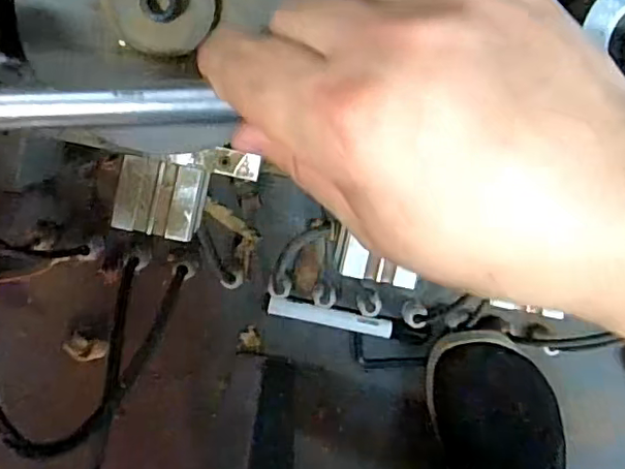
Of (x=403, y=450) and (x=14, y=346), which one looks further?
(x=403, y=450)

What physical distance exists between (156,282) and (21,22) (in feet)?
0.986

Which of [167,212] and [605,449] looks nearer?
[167,212]

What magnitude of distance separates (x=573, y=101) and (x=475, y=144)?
0.097 ft

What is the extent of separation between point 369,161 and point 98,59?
6.06 inches

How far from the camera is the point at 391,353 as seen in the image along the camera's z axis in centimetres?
52.9

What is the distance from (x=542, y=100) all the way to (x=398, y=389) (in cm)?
43.4

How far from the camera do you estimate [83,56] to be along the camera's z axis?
0.237 metres

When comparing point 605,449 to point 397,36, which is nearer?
point 397,36

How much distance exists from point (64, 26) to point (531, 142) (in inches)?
7.63

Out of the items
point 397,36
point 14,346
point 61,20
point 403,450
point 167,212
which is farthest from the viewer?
point 403,450

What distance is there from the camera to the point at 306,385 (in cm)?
54.7

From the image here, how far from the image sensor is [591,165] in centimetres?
13.9

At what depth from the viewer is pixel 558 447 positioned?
1.705 ft

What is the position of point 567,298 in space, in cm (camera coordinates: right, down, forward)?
(6.5, 1.5, 15.2)

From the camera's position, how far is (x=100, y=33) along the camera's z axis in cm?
23.5

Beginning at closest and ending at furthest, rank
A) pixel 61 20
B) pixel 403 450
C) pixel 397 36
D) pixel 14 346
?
pixel 397 36, pixel 61 20, pixel 14 346, pixel 403 450

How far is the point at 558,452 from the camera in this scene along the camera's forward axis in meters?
0.520

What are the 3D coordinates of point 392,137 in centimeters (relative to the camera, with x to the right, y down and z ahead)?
(1.9, -2.3, 13.6)

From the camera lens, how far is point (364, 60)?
5.44 inches

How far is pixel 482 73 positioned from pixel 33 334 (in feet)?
1.546

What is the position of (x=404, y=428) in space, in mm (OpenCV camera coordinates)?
(82, 166, 550)

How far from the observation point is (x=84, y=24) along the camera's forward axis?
0.234 m
